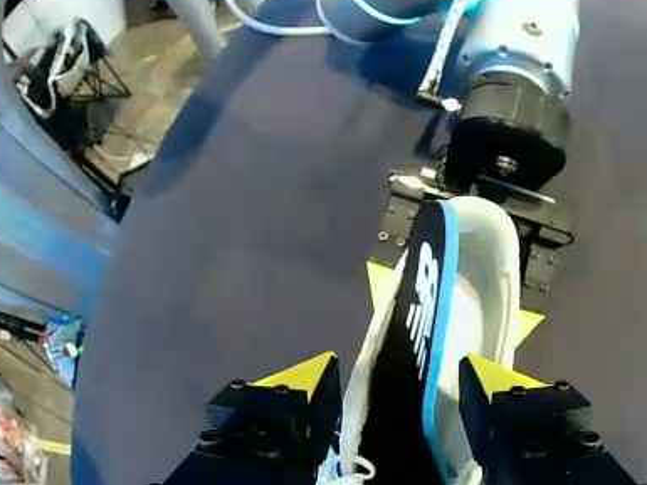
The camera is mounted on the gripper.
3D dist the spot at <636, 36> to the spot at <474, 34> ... 39.8 centimeters.
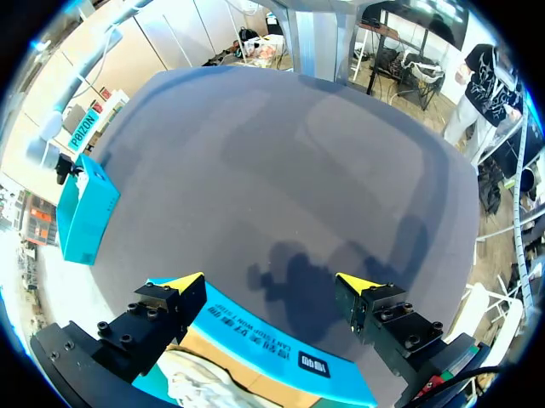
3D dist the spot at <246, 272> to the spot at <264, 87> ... 51.3 centimeters.
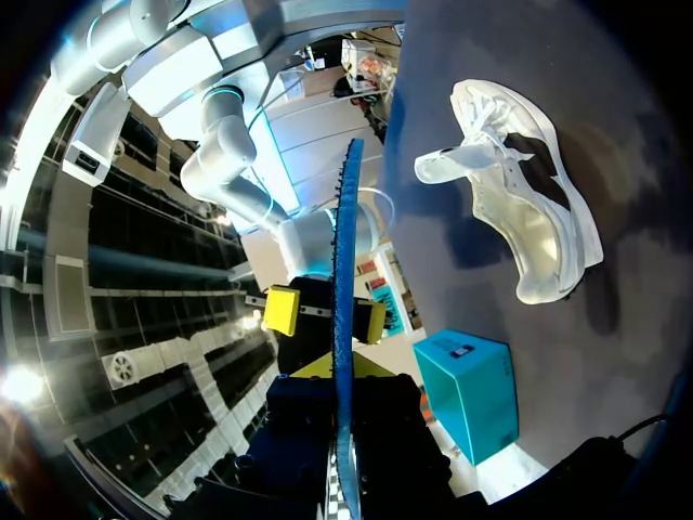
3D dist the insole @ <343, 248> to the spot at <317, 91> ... 325.1 centimeters.
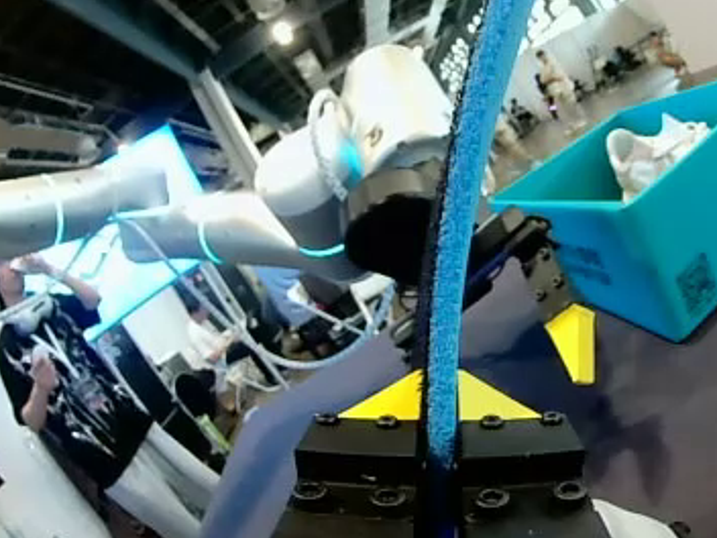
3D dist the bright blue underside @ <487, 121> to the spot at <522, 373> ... 42.3 centimeters.
